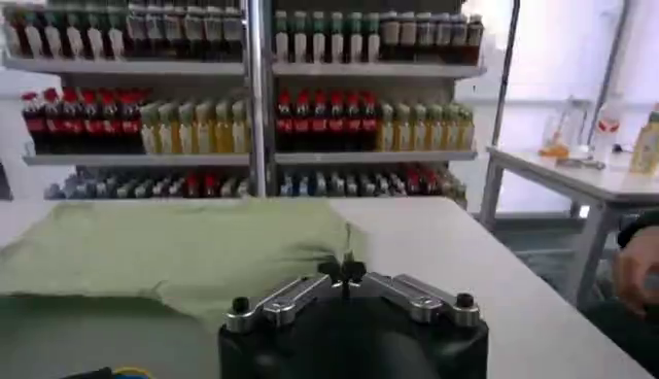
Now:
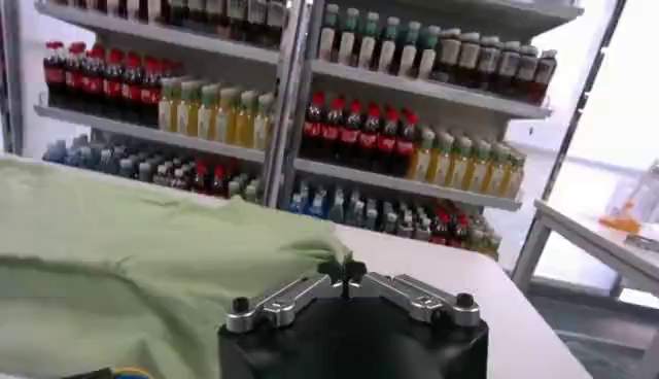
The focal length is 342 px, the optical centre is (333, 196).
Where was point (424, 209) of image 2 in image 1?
[397, 174]
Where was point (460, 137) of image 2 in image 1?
[415, 106]
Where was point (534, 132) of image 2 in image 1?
[477, 89]
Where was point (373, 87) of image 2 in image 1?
[330, 77]
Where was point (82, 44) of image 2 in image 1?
[52, 90]
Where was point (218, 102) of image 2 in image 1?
[196, 118]
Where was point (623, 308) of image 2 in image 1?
[580, 224]
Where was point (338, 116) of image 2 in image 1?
[306, 110]
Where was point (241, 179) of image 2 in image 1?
[231, 183]
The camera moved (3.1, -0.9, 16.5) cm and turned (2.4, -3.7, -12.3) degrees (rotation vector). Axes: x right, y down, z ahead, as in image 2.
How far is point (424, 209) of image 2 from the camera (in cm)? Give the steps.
In image 1: (397, 174)
Lens distortion: small
With the camera's turn undone = (397, 174) rotated by (-2.4, 3.7, 12.3) degrees = (422, 205)
Parallax in y = 205 - 209 = -4 px, too small to triangulate
Depth ≈ 146.8 cm
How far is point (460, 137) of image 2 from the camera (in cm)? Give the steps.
In image 1: (415, 106)
Lens distortion: small
With the camera's turn undone = (415, 106) rotated by (-2.4, 3.7, 12.3) degrees = (454, 141)
Parallax in x = 454 - 460 = -6 px, too small to triangulate
Depth ≈ 130.1 cm
